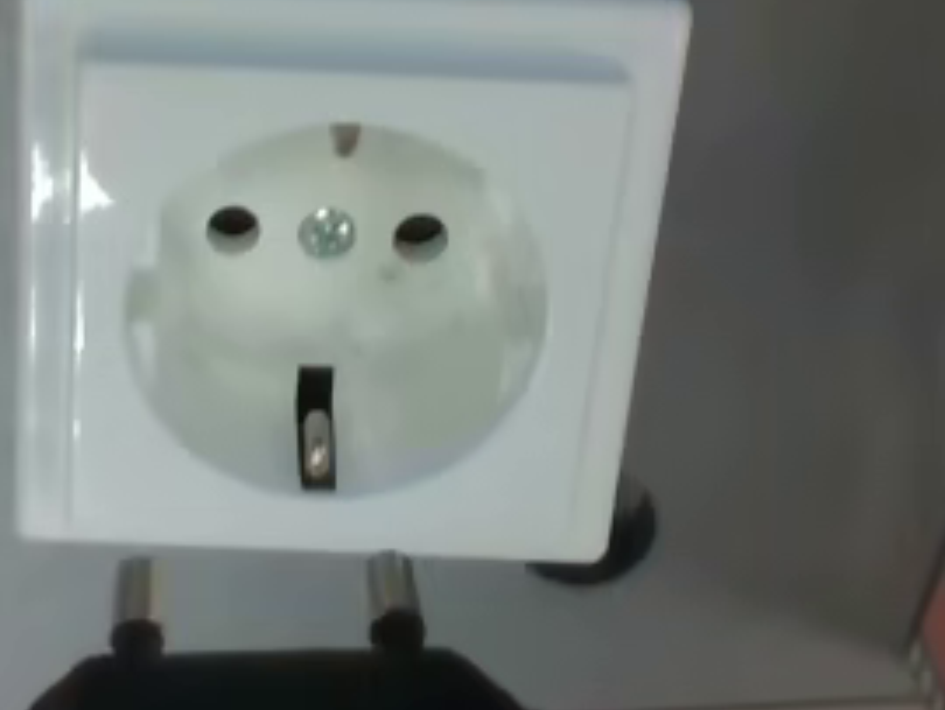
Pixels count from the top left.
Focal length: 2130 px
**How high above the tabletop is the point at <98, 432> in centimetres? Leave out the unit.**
5.0

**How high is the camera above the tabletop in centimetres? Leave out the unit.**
22.6

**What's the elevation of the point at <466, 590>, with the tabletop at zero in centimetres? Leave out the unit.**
0.0

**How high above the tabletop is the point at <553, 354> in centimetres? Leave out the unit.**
4.9

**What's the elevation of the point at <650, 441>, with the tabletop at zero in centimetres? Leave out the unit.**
0.0

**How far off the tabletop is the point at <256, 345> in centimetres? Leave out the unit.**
3.4

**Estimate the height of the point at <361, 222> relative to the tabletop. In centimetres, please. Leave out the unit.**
3.2

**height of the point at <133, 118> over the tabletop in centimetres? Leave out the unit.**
5.0

